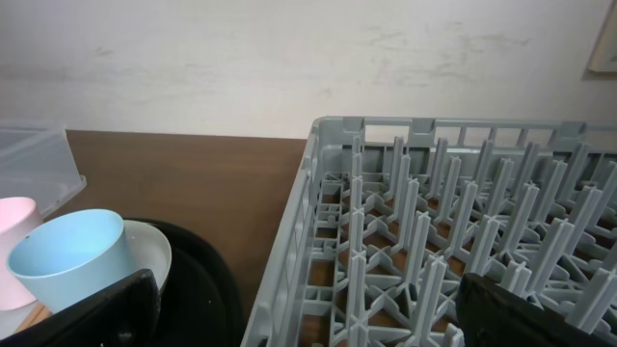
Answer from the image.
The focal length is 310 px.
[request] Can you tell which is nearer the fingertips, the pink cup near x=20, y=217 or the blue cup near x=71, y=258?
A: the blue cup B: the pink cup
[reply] A: the blue cup
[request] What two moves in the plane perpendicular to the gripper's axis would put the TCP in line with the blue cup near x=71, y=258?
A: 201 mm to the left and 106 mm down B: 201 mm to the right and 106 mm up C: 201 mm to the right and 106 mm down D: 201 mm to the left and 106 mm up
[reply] A: 201 mm to the left and 106 mm down
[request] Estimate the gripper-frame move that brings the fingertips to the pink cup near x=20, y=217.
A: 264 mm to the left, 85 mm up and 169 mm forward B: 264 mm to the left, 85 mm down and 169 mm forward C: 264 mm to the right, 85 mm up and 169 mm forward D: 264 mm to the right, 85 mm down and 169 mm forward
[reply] B: 264 mm to the left, 85 mm down and 169 mm forward
